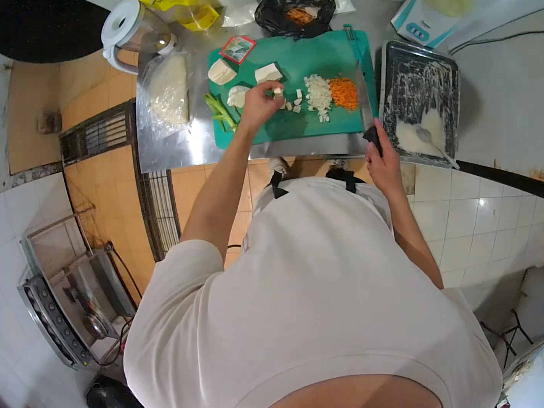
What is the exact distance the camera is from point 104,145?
71.09 inches

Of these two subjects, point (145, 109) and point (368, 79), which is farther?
point (145, 109)

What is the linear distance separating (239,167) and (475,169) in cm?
87.4

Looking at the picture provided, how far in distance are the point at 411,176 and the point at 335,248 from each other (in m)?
1.416

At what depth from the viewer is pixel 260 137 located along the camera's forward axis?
616 millimetres

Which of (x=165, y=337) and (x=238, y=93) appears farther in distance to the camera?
(x=238, y=93)

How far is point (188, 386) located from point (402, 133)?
2.304 feet

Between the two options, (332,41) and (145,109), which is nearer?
(332,41)

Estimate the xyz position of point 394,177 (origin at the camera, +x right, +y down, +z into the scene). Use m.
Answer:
(0.242, -0.054, 0.422)

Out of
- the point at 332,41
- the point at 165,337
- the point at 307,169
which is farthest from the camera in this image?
the point at 307,169

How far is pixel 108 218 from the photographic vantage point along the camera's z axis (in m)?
1.909

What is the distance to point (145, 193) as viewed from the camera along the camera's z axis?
1.733 metres

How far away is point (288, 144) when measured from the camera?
1379 mm

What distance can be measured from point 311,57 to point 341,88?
11.9 centimetres

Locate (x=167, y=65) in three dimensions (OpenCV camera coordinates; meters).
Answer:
(-0.338, -0.425, 0.584)

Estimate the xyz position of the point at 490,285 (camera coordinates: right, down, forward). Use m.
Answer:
(2.165, 0.829, 1.484)

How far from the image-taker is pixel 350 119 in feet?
1.864

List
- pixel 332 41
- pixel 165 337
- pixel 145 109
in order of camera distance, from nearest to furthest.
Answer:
pixel 165 337 → pixel 332 41 → pixel 145 109

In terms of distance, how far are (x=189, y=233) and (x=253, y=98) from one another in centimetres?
31.8

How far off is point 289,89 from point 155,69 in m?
0.436

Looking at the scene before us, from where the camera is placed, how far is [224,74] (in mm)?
532

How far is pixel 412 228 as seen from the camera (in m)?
0.410

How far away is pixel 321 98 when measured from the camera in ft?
1.796
